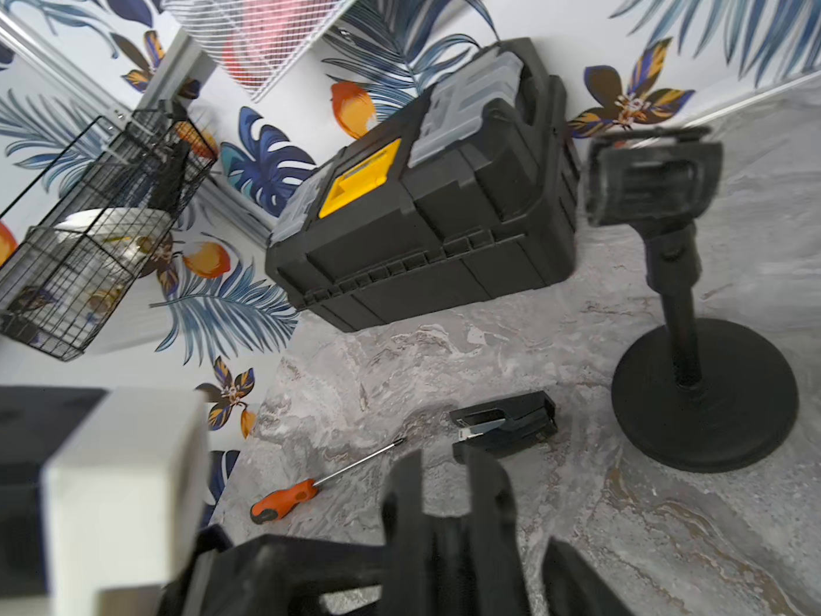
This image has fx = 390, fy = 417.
**Question:** How should the gripper move laterally to line up with the black stapler: to the right or to the left?
(A) left
(B) right
**Answer:** B

**Question:** Based on the image, should the gripper go right or left to line up with the clip?
(A) right
(B) left
**Answer:** A

**Question:** Which way does the black stapler need to move relative to the camera to reach the clip, farther or closer?
(A) farther
(B) closer
**Answer:** B

**Question:** Given the black stapler, is the clip down or up from it in the picture?
(A) down
(B) up
**Answer:** B

